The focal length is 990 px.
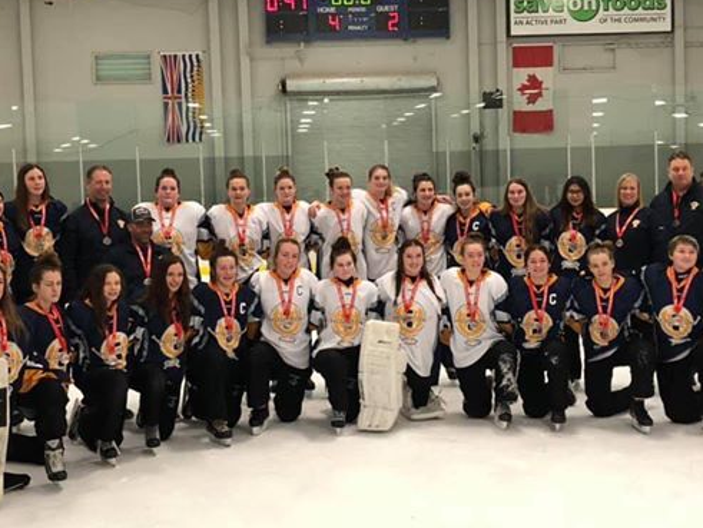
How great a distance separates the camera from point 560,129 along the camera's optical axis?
11399 millimetres

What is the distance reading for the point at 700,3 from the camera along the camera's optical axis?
13814 millimetres

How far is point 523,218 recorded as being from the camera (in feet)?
16.9

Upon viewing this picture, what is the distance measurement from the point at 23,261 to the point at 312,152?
663 centimetres

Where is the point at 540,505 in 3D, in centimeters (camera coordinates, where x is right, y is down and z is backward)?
(63, 81, -331)

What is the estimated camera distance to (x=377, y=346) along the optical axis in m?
4.37

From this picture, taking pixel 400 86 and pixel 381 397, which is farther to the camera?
pixel 400 86

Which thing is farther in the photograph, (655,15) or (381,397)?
(655,15)

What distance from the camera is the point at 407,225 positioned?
17.7 feet

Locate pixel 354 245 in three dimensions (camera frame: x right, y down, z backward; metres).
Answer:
(0.02, -0.10, -5.34)

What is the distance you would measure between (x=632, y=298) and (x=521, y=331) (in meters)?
0.51

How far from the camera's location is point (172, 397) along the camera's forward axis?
425 centimetres

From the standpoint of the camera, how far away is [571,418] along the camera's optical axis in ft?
14.8

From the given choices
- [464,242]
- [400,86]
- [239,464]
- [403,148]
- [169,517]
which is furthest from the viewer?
[400,86]

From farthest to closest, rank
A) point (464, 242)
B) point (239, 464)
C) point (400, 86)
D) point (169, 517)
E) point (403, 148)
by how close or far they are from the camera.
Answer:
point (400, 86) → point (403, 148) → point (464, 242) → point (239, 464) → point (169, 517)

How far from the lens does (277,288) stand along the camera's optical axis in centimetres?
459

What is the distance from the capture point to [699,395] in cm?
436

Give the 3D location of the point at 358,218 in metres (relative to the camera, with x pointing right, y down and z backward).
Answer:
(0.04, -0.25, -5.36)

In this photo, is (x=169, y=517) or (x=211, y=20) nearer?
(x=169, y=517)

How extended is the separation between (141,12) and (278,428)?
10296 millimetres

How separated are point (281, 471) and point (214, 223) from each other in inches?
72.4

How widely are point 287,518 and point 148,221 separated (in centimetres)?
185

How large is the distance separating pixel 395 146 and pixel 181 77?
3.91 metres
